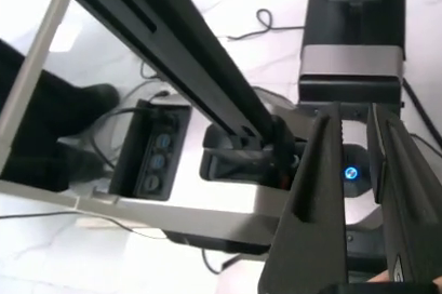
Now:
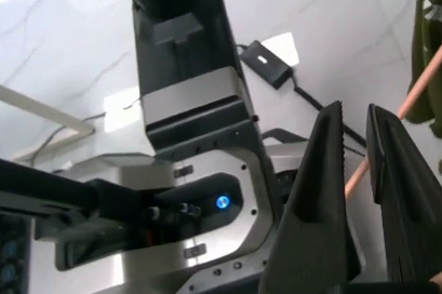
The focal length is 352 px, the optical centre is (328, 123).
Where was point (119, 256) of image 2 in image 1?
[254, 187]
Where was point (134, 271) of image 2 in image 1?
[263, 206]
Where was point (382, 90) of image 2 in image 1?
out of view
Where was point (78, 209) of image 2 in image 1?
[260, 138]
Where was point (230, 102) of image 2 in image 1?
[387, 81]
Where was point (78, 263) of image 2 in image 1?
[218, 178]
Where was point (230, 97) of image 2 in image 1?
[390, 77]
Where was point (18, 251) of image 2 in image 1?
[169, 146]
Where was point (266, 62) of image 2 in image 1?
hidden
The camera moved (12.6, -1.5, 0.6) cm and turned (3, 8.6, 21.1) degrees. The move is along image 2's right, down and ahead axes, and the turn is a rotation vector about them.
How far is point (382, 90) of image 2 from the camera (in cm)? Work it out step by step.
Same point in image 1: out of view, so can't triangulate
Depth by eye ≈ 123.7 cm
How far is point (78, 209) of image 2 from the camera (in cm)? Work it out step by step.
Same point in image 1: (260, 138)
Lens distortion: too large to triangulate
Depth by eye ≈ 31.3 cm
